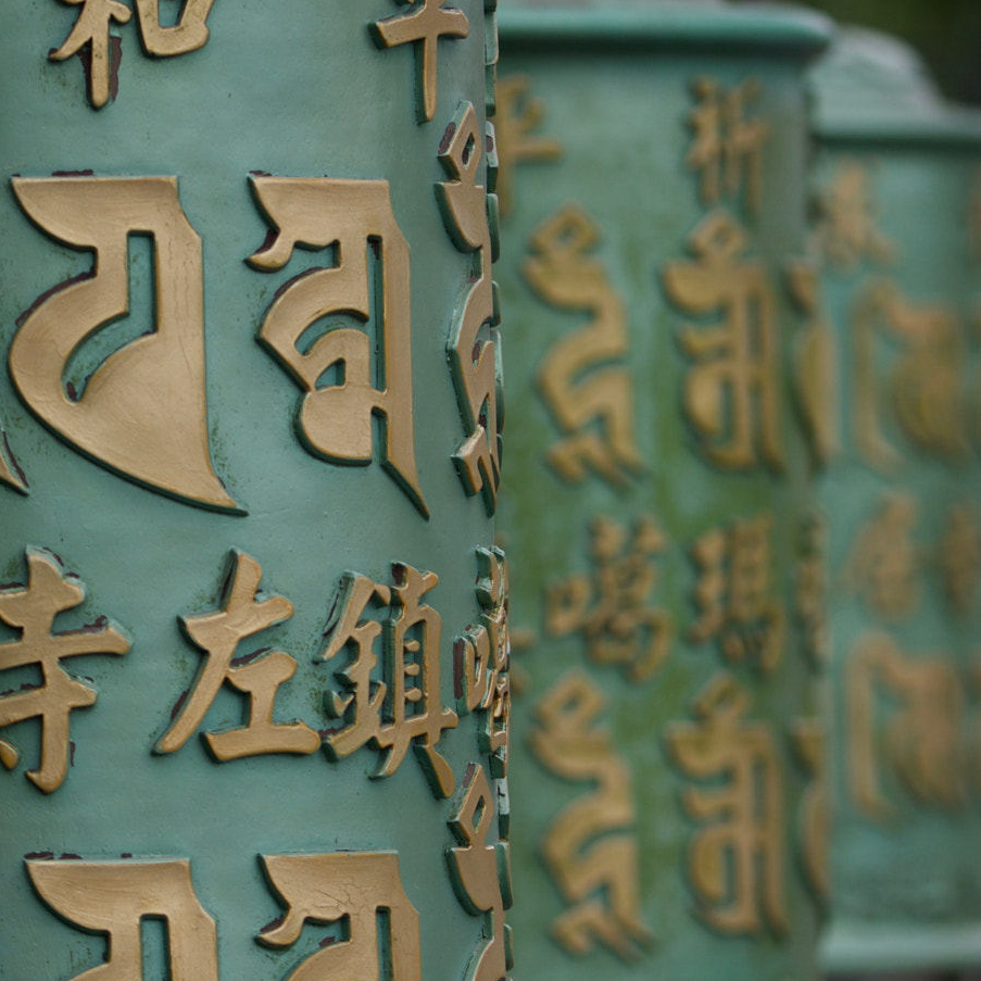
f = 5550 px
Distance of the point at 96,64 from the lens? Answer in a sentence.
As far as I can tell, the point at 96,64 is 6.7ft from the camera.
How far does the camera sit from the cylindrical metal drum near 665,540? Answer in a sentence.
In camera coordinates, the cylindrical metal drum near 665,540 has a depth of 9.3ft.
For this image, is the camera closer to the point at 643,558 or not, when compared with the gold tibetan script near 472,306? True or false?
False.
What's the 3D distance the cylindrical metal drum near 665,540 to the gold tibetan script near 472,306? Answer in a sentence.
The 3D distance between the cylindrical metal drum near 665,540 and the gold tibetan script near 472,306 comes to 2.2ft.
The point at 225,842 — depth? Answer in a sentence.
Looking through the camera, the point at 225,842 is about 6.8ft away.
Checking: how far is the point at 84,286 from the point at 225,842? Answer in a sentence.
The distance of the point at 84,286 from the point at 225,842 is about 0.7ft.
